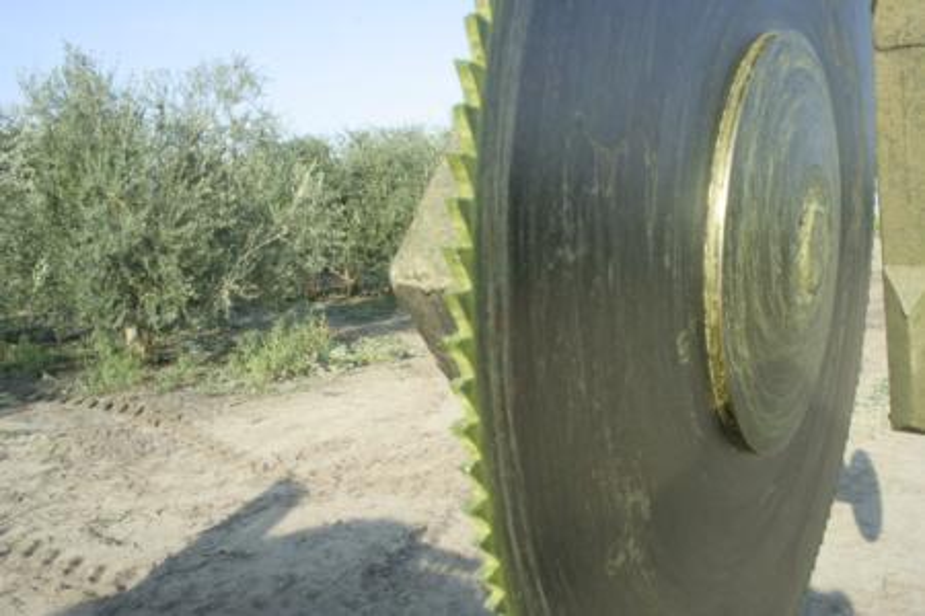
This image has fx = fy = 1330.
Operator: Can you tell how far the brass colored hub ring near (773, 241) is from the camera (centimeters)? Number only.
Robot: 75.7
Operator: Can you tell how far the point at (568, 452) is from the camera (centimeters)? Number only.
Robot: 72.6
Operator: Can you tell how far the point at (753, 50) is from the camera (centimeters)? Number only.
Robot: 75.2
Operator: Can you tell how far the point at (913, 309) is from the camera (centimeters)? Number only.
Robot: 82.2
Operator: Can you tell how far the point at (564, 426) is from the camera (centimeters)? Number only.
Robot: 72.5
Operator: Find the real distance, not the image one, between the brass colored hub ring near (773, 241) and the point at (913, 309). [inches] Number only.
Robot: 5.0
